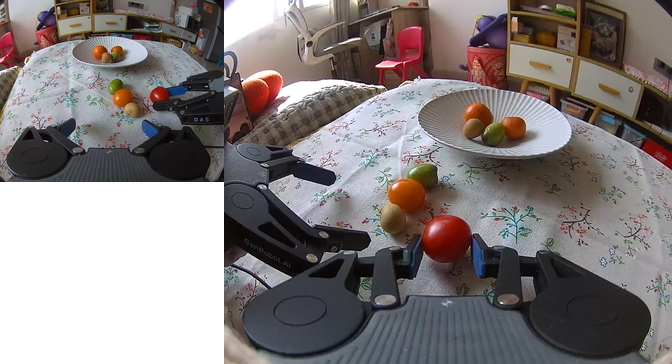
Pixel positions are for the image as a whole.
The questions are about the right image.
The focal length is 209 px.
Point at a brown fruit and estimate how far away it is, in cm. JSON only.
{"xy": [393, 218], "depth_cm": 17.3}
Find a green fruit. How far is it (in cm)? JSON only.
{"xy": [423, 174], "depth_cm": 20.7}
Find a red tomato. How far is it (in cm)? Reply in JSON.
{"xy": [446, 238], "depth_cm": 12.6}
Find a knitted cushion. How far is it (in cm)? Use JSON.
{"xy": [316, 103], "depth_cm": 37.1}
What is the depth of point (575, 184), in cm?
21.7
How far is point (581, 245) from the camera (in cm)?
16.0
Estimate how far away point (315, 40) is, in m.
1.01
